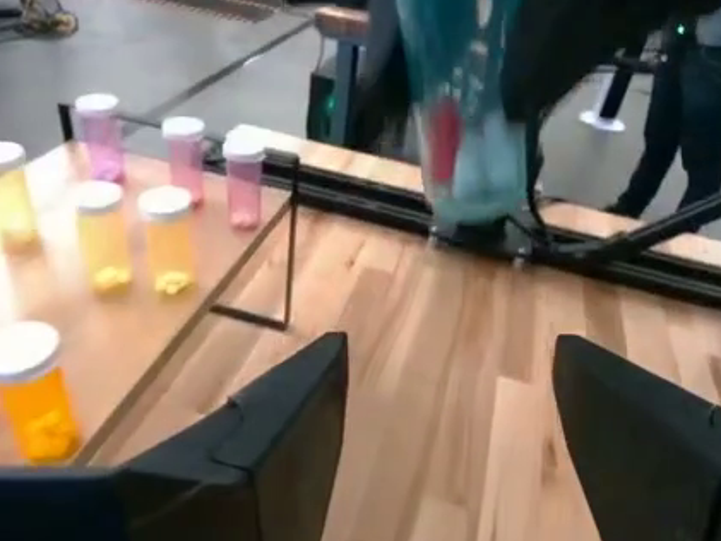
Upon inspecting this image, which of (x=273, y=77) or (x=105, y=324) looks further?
(x=273, y=77)

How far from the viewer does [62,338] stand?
301 millimetres

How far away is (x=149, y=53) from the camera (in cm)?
330.6

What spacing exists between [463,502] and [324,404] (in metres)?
0.363

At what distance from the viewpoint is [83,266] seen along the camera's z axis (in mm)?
352

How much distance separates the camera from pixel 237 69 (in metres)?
3.286

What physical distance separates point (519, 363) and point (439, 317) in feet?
0.305

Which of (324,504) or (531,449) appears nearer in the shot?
(324,504)

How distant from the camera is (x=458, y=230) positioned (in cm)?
65.9

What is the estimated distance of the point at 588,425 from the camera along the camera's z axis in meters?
0.088

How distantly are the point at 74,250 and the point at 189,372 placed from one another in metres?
0.157

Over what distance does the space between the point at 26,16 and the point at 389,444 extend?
12.456ft

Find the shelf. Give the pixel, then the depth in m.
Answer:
(117,321), 0.316 m

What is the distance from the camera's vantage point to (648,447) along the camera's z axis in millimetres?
71

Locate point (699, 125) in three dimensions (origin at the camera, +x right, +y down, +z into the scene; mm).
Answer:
(990, -423, 1523)

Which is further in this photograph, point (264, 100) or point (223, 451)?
point (264, 100)

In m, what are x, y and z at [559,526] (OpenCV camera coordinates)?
(0.145, 0.187, 0.392)

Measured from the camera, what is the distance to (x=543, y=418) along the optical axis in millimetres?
469
